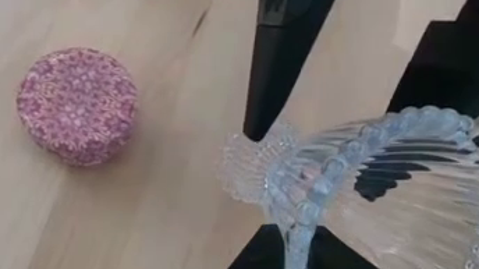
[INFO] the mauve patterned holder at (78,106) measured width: 6.2 cm
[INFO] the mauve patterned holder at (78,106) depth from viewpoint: 24.2 cm
